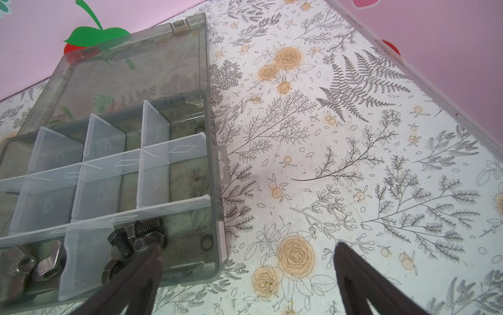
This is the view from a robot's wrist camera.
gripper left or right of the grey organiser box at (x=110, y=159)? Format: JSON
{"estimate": "right"}
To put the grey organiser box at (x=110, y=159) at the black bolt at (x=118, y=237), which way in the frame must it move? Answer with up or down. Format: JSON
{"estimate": "down"}
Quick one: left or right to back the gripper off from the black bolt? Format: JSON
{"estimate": "right"}
